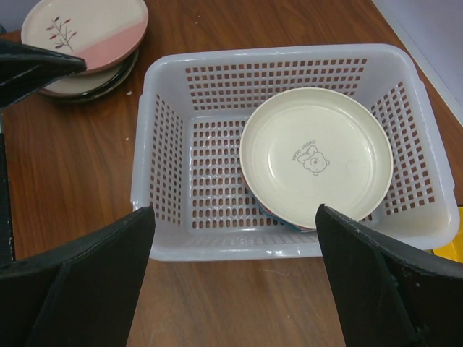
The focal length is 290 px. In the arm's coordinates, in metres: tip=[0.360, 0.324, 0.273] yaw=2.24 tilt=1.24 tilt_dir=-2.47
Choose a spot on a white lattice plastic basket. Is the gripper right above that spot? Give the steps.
White lattice plastic basket: pixel (198, 100)
Spot straight below the gripper: (239, 248)
Gap right in the image ~ -0.062 m
Gap up in the image ~ 0.226 m
Image right, in the arm's axes = (cos(yaw), sin(yaw)) = (cos(2.24), sin(2.24)) = (-0.620, 0.784)
Image up, in the arm's axes = (-sin(yaw), cos(yaw)) = (-0.784, -0.620)
Move = gap right * image right + gap up * image up = -0.062 * (-0.620, 0.784) + 0.226 * (-0.784, -0.620) = (-0.139, -0.189) m
Goal = tip + move = (0.360, 0.324) + (-0.139, -0.189) = (0.221, 0.135) m
Length of the move = sqrt((-0.139)**2 + (-0.189)**2) = 0.235 m
Lined up (within 0.02 m)? 0.235 >= 0.02, so no
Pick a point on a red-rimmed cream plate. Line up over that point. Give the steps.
Red-rimmed cream plate: pixel (314, 148)
Spot straight below the gripper: (239, 248)
Gap right in the image ~ 0.103 m
Gap up in the image ~ 0.142 m
Image right, in the arm's axes = (cos(yaw), sin(yaw)) = (cos(2.24), sin(2.24)) = (-0.620, 0.784)
Image up, in the arm's axes = (-sin(yaw), cos(yaw)) = (-0.784, -0.620)
Move = gap right * image right + gap up * image up = 0.103 * (-0.620, 0.784) + 0.142 * (-0.784, -0.620) = (-0.175, -0.007) m
Goal = tip + move = (0.360, 0.324) + (-0.175, -0.007) = (0.185, 0.317) m
Length of the move = sqrt((-0.175)**2 + (-0.007)**2) = 0.175 m
Lined up before the move (within 0.02 m)? 0.175 >= 0.02, so no
